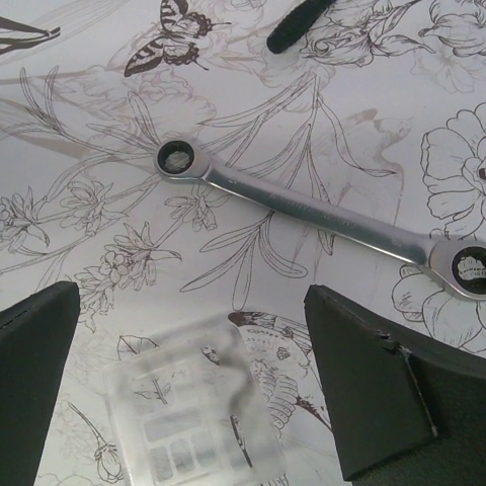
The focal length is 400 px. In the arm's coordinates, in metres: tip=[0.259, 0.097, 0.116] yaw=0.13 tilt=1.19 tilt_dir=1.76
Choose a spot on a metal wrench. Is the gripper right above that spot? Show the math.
Metal wrench: pixel (470, 268)
Where the gripper would land: (214, 325)
Error right in the image ≈ 0.157 m
Error up in the image ≈ 0.031 m
Image right, in the arm's axes = (cos(yaw), sin(yaw)) = (cos(0.13), sin(0.13)) = (0.992, 0.130)
Image up, in the arm's axes = (-sin(yaw), cos(yaw)) = (-0.130, 0.992)
Move = error right × image right + error up × image up = 0.157 × (0.992, 0.130) + 0.031 × (-0.130, 0.992) = (0.152, 0.051) m
Target = tip + move = (0.259, 0.097) + (0.152, 0.051) = (0.411, 0.148) m
Length of the move = √(0.152² + 0.051²) = 0.160 m
Lined up (within 0.02 m)? 0.160 ≥ 0.02, so no
